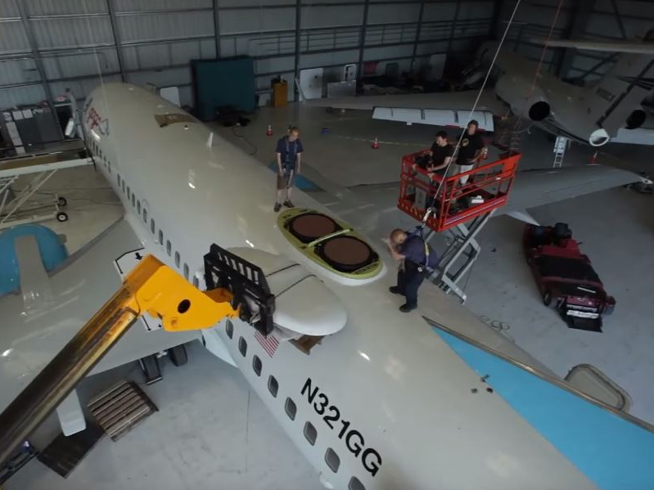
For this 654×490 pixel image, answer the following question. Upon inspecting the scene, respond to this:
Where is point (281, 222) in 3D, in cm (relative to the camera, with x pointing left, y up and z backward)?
(73, 35, -730)

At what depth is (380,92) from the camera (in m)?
28.4

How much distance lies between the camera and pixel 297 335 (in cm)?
522

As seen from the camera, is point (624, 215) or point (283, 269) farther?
point (624, 215)

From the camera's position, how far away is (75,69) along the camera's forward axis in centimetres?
1993

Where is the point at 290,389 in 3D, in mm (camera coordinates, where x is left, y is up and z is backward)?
(487, -1904, -6021)

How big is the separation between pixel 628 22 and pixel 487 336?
94.2 ft

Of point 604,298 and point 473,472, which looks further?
point 604,298

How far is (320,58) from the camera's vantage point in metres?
27.1

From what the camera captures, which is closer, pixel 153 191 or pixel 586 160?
pixel 153 191

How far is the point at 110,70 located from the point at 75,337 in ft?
67.9

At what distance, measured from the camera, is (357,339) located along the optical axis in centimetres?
570

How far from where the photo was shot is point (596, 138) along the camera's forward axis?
17.5 metres

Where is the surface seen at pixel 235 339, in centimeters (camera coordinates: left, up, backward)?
(146, -150, -727)

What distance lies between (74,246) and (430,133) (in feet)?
56.8

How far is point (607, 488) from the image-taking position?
4.22m

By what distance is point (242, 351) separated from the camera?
23.4 ft

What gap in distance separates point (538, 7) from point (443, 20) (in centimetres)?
618

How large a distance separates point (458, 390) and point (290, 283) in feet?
7.21

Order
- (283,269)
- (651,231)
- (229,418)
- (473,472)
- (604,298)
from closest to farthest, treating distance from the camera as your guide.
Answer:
(473,472) → (283,269) → (229,418) → (604,298) → (651,231)

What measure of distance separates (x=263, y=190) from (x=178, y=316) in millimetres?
4774

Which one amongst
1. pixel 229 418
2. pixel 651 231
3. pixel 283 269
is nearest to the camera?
pixel 283 269

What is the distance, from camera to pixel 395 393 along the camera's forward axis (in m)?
5.13
